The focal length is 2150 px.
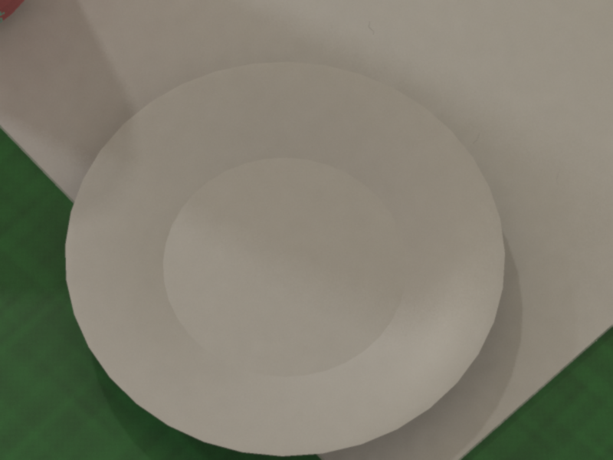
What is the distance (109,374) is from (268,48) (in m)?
0.156

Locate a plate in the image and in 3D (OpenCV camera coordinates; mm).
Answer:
[284,258], at (-8, 11, 791)

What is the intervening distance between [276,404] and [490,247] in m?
0.098

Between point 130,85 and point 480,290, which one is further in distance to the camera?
point 130,85

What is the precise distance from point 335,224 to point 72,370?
0.364 ft

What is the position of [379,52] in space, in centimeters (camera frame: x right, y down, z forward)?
(2.8, -6.9, 83.7)

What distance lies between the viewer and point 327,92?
81.2 cm

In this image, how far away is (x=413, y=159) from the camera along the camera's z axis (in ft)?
2.633

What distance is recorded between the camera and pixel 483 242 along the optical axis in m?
0.784

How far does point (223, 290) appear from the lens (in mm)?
785

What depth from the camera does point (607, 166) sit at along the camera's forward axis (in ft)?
2.678

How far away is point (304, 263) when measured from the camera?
31.12 inches

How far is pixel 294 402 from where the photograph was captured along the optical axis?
758 mm

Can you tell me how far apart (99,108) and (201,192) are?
5.5 centimetres

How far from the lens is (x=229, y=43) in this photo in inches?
32.98

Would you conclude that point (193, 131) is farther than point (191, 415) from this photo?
Yes

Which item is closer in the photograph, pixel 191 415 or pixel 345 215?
pixel 191 415

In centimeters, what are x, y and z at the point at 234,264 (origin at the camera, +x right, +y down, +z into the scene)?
(-2.7, 1.3, 79.0)
